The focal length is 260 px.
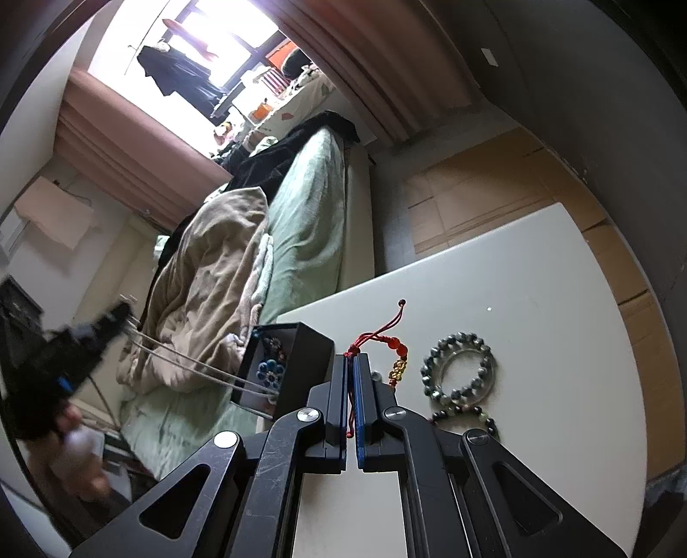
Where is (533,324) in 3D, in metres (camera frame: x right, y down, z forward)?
(0.153, 0.024, 0.178)

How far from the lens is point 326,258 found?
64.2 centimetres

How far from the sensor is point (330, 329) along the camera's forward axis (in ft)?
1.109

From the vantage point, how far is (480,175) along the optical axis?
2.873ft

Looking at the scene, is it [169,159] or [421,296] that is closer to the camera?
[421,296]

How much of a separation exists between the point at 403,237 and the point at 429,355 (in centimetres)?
82.7

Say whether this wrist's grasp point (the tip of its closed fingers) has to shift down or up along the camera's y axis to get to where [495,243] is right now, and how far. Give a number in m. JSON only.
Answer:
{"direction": "up", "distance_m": 0.089}

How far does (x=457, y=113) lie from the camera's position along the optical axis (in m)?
1.174

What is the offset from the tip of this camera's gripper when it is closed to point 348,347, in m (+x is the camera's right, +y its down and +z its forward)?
(0.000, 0.024, 0.175)

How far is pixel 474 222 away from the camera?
802 mm

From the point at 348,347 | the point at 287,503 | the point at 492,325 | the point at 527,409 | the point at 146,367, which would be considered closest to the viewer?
the point at 287,503

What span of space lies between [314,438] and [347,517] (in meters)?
0.203

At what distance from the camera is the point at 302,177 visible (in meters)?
0.770

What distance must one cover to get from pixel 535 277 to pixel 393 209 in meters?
1.008

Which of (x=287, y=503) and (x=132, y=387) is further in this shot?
(x=132, y=387)

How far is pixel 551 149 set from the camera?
0.667 metres

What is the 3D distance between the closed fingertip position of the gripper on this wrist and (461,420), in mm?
124

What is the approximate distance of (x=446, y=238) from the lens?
2.805 ft

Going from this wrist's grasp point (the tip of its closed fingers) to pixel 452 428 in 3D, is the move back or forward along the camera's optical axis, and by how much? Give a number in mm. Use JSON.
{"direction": "forward", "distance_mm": 55}

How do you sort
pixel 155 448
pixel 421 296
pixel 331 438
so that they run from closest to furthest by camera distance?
pixel 331 438 < pixel 421 296 < pixel 155 448

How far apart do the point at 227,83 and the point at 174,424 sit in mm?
2694

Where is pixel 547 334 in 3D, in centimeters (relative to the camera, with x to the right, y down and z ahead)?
(16.0, 3.1, 16.5)

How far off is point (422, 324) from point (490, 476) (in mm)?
210

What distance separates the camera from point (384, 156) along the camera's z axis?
1.428 metres

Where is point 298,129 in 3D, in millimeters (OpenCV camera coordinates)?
(-224, -767, 1038)

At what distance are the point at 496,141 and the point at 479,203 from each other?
40.7 centimetres

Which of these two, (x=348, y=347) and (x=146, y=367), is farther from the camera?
(x=146, y=367)
